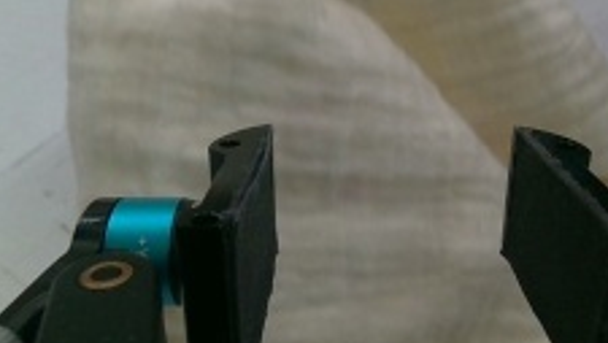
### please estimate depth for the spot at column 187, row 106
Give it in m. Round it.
0.14 m

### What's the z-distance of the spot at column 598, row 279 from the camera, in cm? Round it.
7 cm

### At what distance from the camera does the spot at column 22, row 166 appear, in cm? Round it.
20 cm

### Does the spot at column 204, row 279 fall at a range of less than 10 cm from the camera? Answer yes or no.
yes

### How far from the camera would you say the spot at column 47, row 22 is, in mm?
255 mm

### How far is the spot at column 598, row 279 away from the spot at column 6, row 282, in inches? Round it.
6 in

